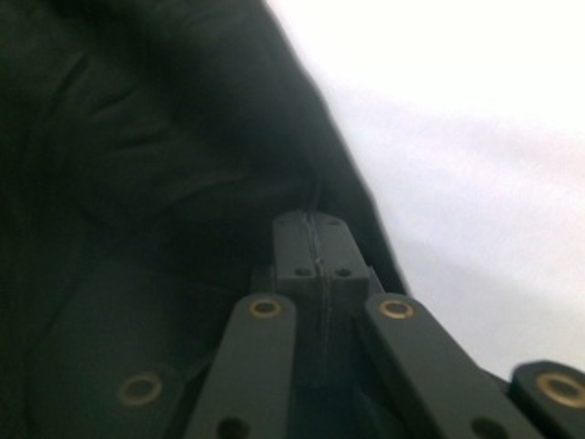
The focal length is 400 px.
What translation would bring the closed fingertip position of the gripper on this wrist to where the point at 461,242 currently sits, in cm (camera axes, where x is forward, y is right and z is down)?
(2.4, 5.4, 0.1)

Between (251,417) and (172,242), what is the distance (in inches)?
4.78

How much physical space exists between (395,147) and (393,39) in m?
0.055

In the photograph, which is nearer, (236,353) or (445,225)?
(236,353)

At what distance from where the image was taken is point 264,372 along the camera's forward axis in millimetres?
56

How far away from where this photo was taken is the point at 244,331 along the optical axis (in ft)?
0.214

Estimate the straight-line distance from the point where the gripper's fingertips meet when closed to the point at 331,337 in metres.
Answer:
0.036

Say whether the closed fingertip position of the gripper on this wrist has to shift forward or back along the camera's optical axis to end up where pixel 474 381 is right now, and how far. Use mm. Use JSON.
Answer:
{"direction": "back", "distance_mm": 57}

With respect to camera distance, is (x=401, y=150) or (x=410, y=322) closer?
(x=410, y=322)

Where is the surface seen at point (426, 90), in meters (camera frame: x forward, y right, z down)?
(0.163, 0.054, -0.052)

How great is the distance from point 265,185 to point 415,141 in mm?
60

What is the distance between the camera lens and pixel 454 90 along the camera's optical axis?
0.162m

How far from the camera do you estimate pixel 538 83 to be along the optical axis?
0.162 m

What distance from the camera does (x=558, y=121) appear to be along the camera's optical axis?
15.5cm

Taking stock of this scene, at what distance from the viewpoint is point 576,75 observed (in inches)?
6.42

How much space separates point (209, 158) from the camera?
6.65 inches

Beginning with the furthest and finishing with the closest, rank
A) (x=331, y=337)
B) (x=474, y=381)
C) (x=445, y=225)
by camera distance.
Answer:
(x=445, y=225) > (x=331, y=337) > (x=474, y=381)

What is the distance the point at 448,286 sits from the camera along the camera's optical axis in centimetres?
13.1

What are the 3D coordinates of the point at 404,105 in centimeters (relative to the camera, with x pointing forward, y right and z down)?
(16.0, 4.4, -4.5)

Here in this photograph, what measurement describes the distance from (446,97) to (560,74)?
4.7 cm

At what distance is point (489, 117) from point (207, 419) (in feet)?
0.499

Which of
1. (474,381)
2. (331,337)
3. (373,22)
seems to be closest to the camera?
(474,381)

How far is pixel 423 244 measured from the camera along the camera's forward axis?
5.39 inches

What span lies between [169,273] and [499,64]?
160 millimetres

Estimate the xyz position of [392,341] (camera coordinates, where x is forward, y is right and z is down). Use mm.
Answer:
(64, 16, 19)

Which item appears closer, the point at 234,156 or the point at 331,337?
the point at 331,337

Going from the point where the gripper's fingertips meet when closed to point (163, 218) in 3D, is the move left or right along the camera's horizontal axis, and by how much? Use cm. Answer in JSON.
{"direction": "left", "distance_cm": 5.6}
